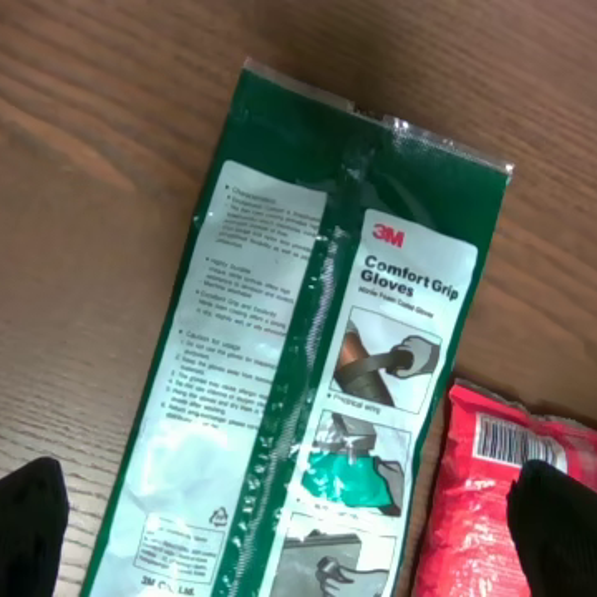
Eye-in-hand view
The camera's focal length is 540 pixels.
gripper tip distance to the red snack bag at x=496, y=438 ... 7.1 inches
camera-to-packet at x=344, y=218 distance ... 9.8 inches
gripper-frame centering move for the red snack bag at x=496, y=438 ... 3.8 inches to the right, 3.6 inches down
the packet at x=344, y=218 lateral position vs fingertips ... 1.1 inches to the right
